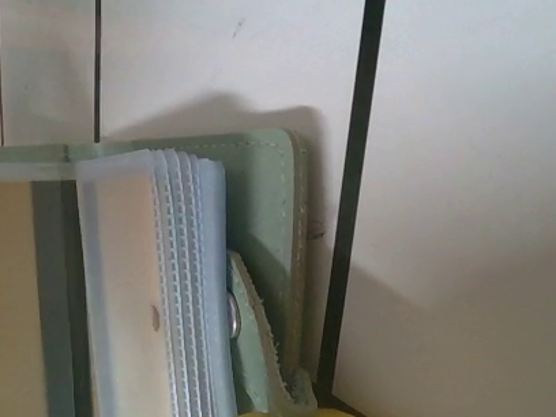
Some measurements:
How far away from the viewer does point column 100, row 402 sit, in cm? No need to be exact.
I'd estimate 13 centimeters.
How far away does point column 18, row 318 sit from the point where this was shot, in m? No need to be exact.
Depth: 0.12 meters.
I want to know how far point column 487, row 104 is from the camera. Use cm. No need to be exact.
I'd say 7 centimeters.
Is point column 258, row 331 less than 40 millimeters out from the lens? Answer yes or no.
No.
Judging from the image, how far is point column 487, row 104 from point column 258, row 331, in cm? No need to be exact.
I'd say 5 centimeters.
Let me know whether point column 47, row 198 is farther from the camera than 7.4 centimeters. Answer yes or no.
Yes.
